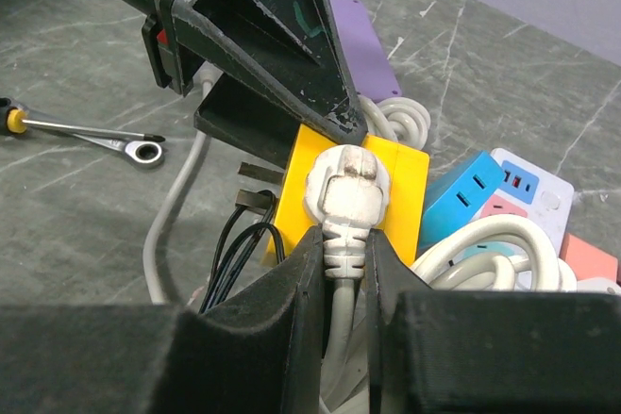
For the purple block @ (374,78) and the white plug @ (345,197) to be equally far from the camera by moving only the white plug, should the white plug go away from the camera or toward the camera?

away from the camera

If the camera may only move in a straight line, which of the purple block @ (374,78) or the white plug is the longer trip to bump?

the purple block

